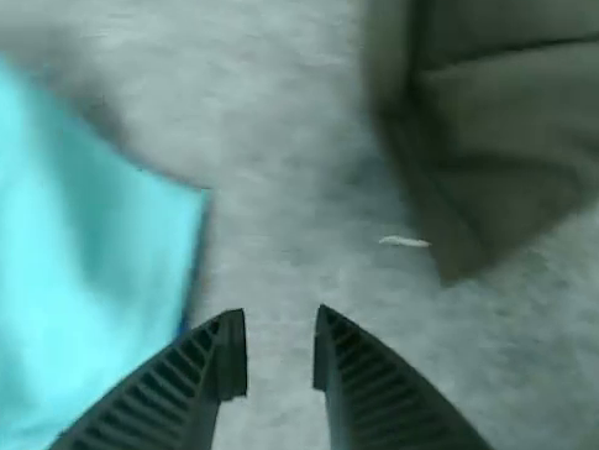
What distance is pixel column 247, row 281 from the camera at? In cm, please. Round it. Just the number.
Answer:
21
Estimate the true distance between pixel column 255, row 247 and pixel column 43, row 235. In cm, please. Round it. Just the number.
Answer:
7
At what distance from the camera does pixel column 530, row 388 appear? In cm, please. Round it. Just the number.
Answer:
19
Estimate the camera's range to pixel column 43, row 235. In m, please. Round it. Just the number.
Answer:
0.18
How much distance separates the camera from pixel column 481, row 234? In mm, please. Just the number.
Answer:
196
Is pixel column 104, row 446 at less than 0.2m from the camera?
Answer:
yes
